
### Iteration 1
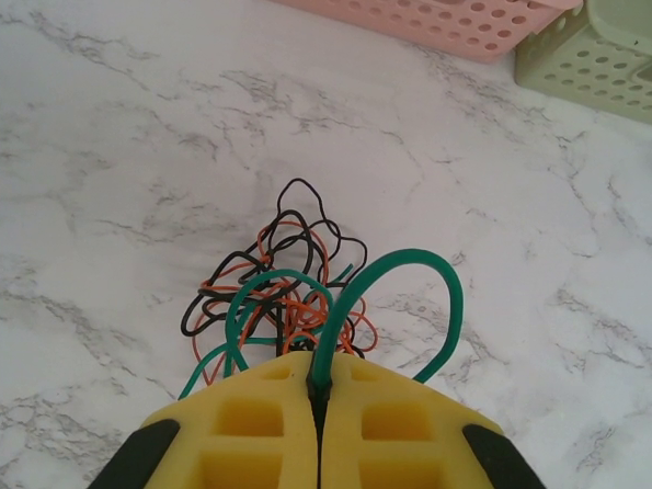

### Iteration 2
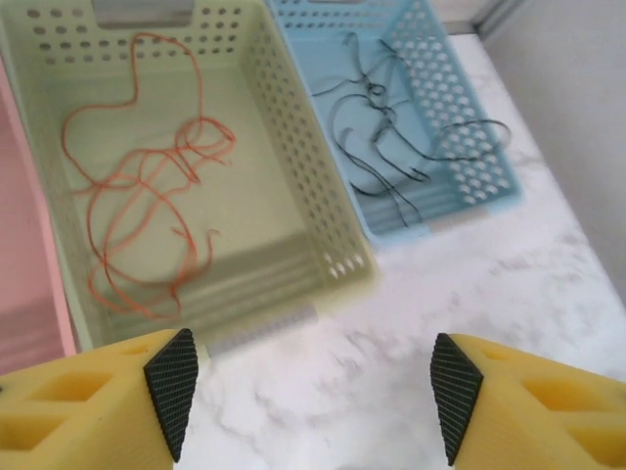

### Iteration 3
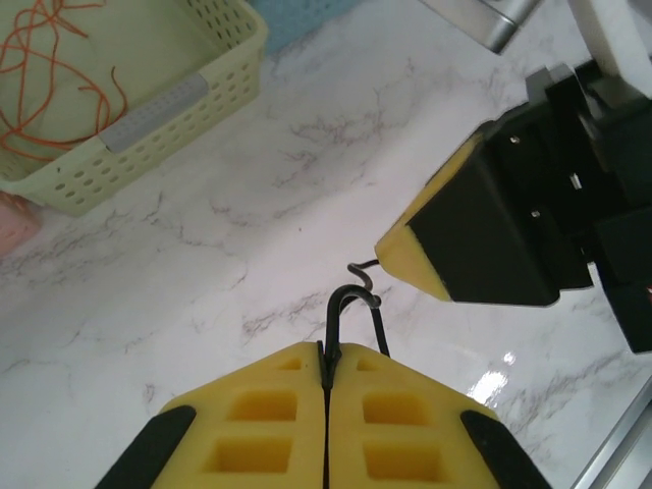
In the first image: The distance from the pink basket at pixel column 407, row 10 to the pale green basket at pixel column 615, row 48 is 135 mm.
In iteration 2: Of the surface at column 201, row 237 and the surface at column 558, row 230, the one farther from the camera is the surface at column 558, row 230.
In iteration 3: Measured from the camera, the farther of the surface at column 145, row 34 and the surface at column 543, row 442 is the surface at column 145, row 34.
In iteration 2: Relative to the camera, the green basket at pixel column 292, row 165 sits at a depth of 374 mm.
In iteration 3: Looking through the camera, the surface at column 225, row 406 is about 67 mm away.
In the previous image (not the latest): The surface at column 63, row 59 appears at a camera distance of 321 mm.
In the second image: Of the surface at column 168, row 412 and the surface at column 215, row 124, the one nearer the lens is the surface at column 168, row 412.
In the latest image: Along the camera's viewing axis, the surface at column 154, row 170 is 338 mm out.
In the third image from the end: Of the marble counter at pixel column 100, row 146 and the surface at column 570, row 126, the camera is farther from the surface at column 570, row 126.
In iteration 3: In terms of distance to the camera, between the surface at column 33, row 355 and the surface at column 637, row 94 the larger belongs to the surface at column 33, row 355.
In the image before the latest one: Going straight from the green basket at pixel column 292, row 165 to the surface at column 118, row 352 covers 311 mm.
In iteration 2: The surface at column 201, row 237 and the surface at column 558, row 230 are 483 mm apart.
